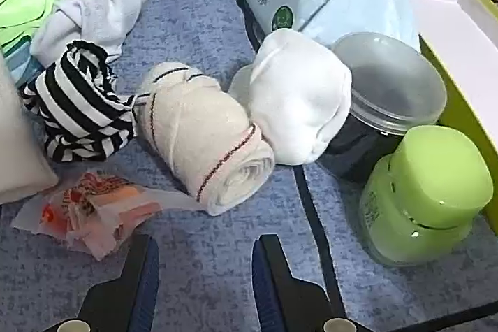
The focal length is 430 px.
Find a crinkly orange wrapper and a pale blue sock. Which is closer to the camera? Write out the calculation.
Crinkly orange wrapper: pixel (100, 212), depth: about 16.7 cm
Pale blue sock: pixel (96, 13), depth: about 25.2 cm
Compare the depths: 16.7 < 25.2
Closer: crinkly orange wrapper
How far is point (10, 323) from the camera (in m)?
0.166
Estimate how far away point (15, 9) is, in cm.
26.0
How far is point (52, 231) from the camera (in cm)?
17.9
